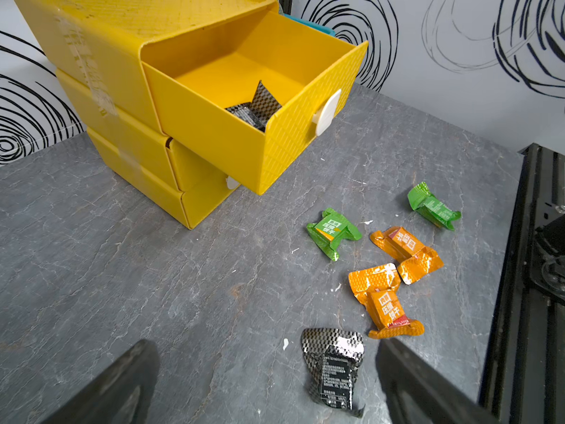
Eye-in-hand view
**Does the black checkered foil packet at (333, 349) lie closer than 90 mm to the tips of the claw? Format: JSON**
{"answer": false}

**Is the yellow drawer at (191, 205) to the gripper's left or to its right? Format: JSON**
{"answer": "left"}

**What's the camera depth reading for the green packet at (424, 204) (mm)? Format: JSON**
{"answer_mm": 393}

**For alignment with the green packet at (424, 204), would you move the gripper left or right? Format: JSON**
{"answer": "right"}

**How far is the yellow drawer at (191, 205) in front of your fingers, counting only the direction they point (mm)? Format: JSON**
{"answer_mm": 221}

